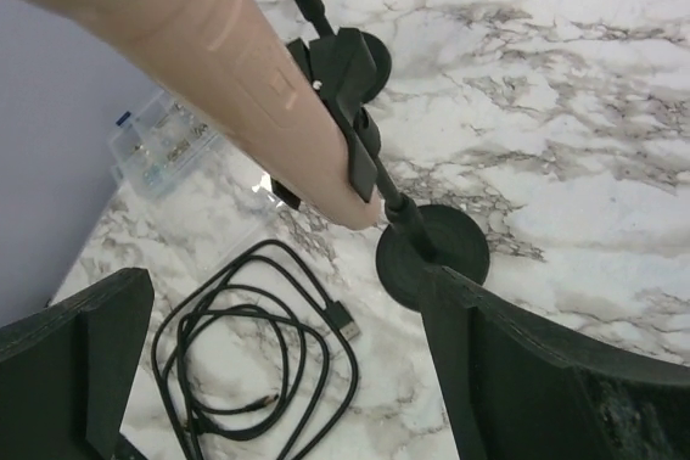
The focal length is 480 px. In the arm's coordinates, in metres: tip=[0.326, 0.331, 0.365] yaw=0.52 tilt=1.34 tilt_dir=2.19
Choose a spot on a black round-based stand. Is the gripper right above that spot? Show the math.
Black round-based stand: at (459, 239)
Where the gripper would land: (446, 386)
Gap right in the picture ≈ 0.032 m
Gap up in the picture ≈ 0.131 m
Picture right, in the arm's axes = (cos(yaw), sin(yaw)) = (cos(0.52), sin(0.52)) = (0.868, 0.497)
Picture up, in the arm's axes = (-sin(yaw), cos(yaw)) = (-0.497, 0.868)
Move = gap right × picture right + gap up × picture up = 0.032 × (0.868, 0.497) + 0.131 × (-0.497, 0.868) = (-0.037, 0.130) m
New position = tip + move = (0.326, 0.331) + (-0.037, 0.130) = (0.289, 0.461) m
Length of the move = √((-0.037)² + 0.130²) = 0.135 m
Lined up (within 0.02 m)? 0.135 ≥ 0.02, so no
